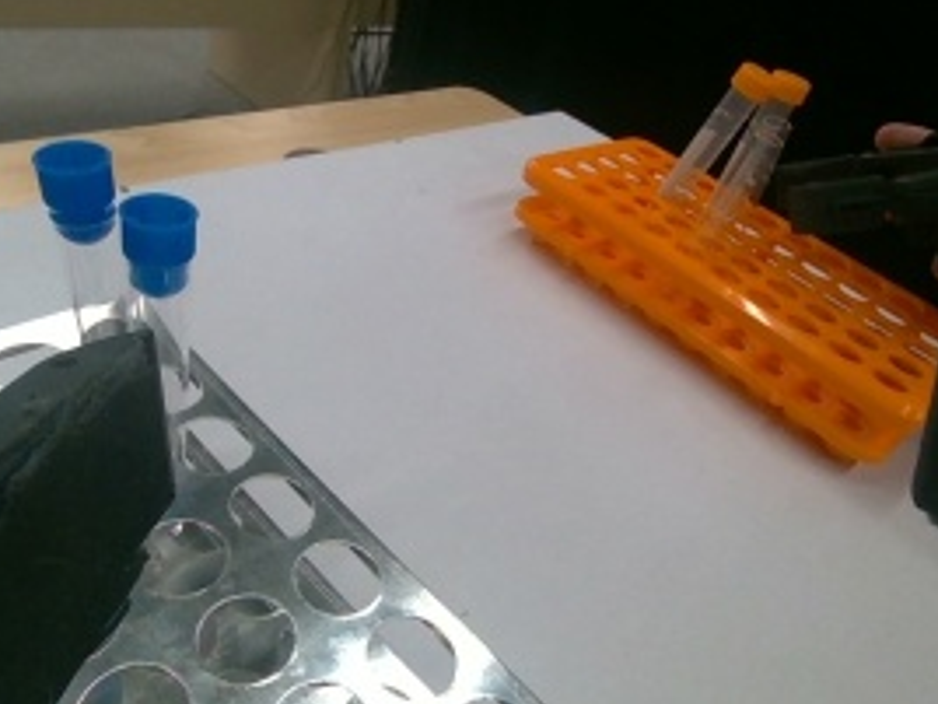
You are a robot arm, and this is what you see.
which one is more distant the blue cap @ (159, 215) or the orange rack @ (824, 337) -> That's the orange rack.
